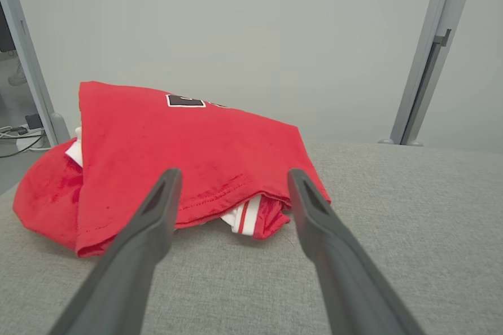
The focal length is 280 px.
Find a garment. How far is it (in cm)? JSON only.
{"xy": [157, 131], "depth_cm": 27.9}
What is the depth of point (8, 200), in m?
0.316
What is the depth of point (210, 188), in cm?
24.0
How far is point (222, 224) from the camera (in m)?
0.256
